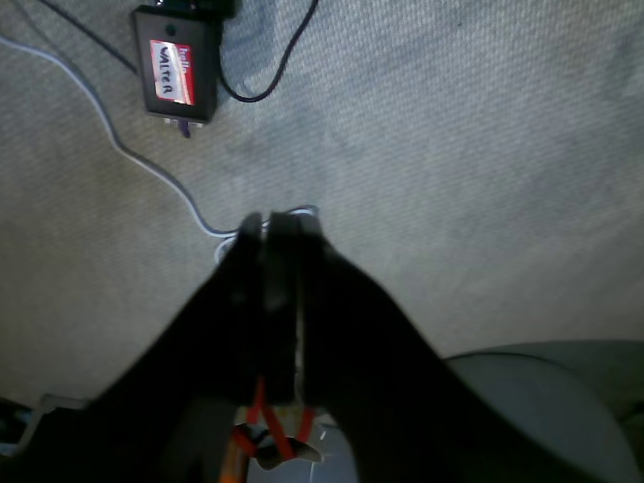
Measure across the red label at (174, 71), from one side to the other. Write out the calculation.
Real size ≈ 5.4 cm
Edge pixels: (153, 74), (193, 70)
Size in the image = √((193 - 153)² + (74 - 70)²) = 40 px
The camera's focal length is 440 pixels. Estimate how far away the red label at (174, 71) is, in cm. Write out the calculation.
Depth = focal length × real size / size in the image = 440 × 5.4 / 40 = 59.4 cm
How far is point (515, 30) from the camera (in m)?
0.57
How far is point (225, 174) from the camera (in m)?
0.77
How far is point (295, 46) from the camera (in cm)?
60.8
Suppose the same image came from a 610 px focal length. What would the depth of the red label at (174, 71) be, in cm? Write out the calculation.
Depth = focal length × real size / size in the image = 610 × 5.4 / 40 = 82.3 cm
